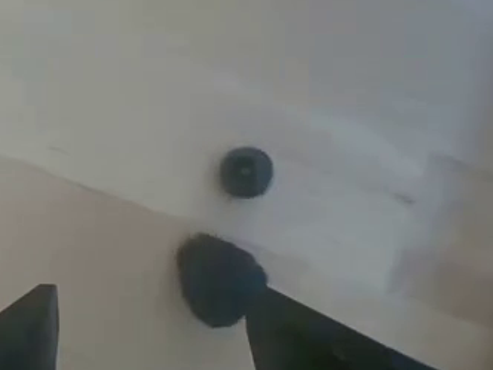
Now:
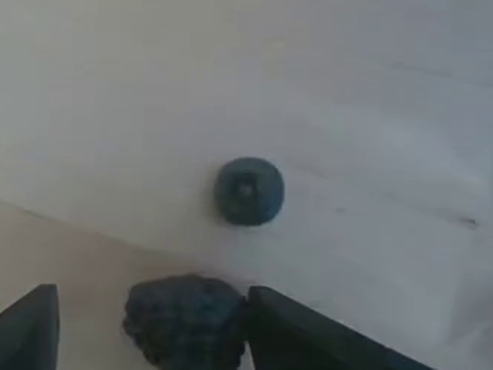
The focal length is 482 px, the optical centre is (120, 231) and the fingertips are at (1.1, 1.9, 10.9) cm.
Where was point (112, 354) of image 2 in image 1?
[141, 293]
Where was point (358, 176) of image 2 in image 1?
[328, 162]
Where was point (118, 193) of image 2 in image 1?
[147, 171]
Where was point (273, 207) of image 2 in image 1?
[265, 184]
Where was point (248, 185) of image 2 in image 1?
[248, 167]
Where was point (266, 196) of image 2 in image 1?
[260, 176]
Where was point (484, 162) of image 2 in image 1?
[420, 157]
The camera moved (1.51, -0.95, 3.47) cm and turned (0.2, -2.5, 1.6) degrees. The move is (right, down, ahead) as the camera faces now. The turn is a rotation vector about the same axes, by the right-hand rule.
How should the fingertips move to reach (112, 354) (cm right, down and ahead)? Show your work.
In image 1: (141, 293)
Lens distortion: small
Corrected for the turn = (141, 293) rotated by (-0.2, 2.5, -1.6) degrees = (164, 294)
Shift in y = 294 - 354 = -60 px
Pixels from centre = 294 - 231 = 63 px
Depth = (focal length * move down - pixels from centre * move ahead) / shift = (482 * (-0.95) - 63 * 3.47) / (-60) = (-457.9 - 218.61) / (-60) = -676.51 / (-60) = 11.3 cm
Right of the camera = (x - centre x) * depth / focal length = (112 - 120) * 11.3 / 482 = -0.2 cm
Down from the camera = (y - centre y) * depth / focal length = (354 - 231) * 11.3 / 482 = 2.9 cm
Offset = (right, down, depth) - fingertips = (-0.2, 2.9, 11.3) - (1.1, 1.9, 10.9) = (-1.3, 1.0, 0.4) cm
Is that point where the fingertips would close? maybe
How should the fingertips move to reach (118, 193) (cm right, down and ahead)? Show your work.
In image 1: (147, 171)
Lens distortion: small
Corrected for the turn = (147, 171) rotated by (-0.2, 2.5, -1.6) degrees = (166, 171)
Shift in x = 166 - 118 = 48 px
Pixels from centre = 166 - 120 = 46 px
Depth = (focal length * move right - pixels from centre * move ahead) / shift = (482 * 1.51 - 46 * 3.47) / 48 = (727.82 - 159.62) / 48 = 568.2 / 48 = 11.8 cm
Right of the camera = (x - centre x) * depth / focal length = (118 - 120) * 11.8 / 482 = 0.0 cm
Down from the camera = (y - centre y) * depth / focal length = (193 - 231) * 11.8 / 482 = -0.9 cm
Offset = (right, down, depth) - fingertips = (0.0, -0.9, 11.8) - (1.1, 1.9, 10.9) = (-1.1, -2.8, 0.9) cm
Is that point where the fingertips would close? no
